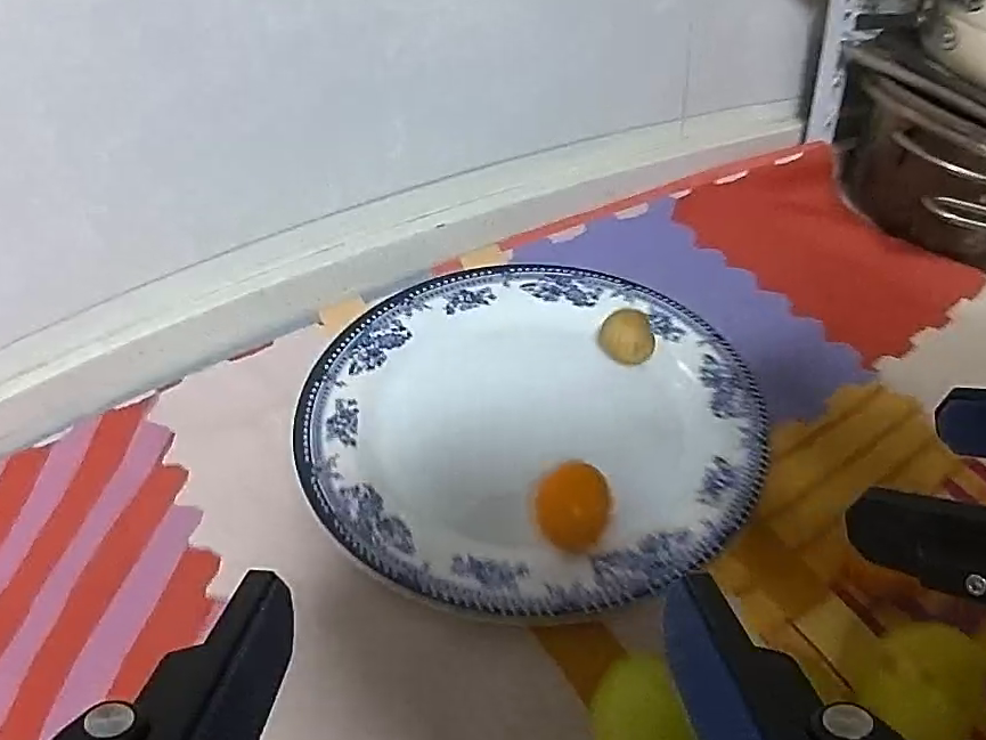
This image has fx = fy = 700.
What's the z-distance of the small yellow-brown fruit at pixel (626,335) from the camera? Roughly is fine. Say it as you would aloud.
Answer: thirty-five centimetres
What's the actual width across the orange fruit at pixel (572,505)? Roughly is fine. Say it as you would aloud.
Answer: three centimetres
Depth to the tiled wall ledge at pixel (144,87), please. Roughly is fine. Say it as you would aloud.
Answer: twenty-seven centimetres
